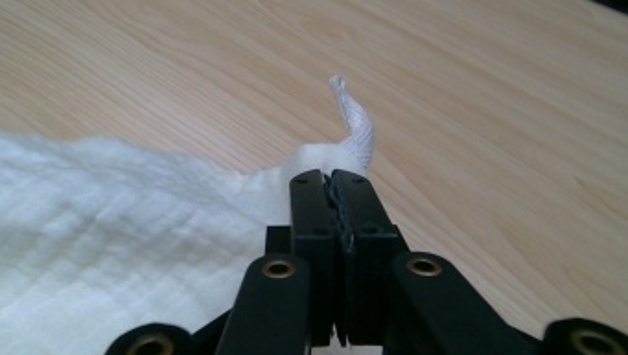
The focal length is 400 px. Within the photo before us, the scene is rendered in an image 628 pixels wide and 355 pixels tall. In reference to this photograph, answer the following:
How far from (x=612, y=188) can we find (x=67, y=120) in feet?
0.912

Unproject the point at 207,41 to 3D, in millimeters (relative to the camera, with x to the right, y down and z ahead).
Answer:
(-64, -81, 234)

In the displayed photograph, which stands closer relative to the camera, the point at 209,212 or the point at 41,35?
the point at 209,212

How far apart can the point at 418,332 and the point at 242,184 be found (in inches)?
4.77

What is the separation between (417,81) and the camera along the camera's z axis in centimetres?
24.1

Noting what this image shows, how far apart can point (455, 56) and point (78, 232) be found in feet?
0.768

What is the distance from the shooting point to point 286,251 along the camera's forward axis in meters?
0.081

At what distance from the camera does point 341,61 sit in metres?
0.241

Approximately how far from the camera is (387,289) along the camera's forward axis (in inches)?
2.82

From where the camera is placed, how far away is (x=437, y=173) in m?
0.203

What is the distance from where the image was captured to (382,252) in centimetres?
7.4

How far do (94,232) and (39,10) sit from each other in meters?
0.177

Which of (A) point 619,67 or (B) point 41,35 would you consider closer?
(B) point 41,35

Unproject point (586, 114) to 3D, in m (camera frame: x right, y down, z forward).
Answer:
(0.162, -0.037, 0.246)

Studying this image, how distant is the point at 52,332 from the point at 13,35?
186 millimetres

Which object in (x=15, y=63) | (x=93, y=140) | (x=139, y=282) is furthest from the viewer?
(x=15, y=63)

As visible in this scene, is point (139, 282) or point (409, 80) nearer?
point (139, 282)

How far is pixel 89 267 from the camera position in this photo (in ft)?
0.426

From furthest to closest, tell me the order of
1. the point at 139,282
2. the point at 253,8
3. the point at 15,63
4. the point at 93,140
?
the point at 253,8 → the point at 15,63 → the point at 93,140 → the point at 139,282

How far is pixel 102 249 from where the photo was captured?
133 millimetres

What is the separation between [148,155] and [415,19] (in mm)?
202

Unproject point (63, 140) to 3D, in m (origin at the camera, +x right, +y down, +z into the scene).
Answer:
(-0.117, -0.017, 0.180)

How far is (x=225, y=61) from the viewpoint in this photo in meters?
0.226
